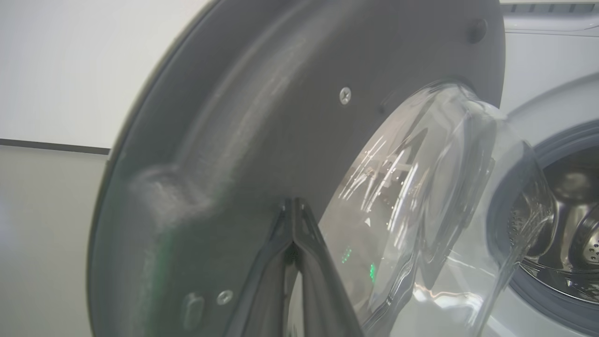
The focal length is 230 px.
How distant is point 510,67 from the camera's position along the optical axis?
320mm

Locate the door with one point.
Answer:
[224,121]

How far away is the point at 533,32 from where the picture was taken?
0.30m

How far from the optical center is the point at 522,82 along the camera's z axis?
319 mm

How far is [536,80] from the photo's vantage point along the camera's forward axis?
0.31 metres

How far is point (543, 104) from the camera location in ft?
1.01
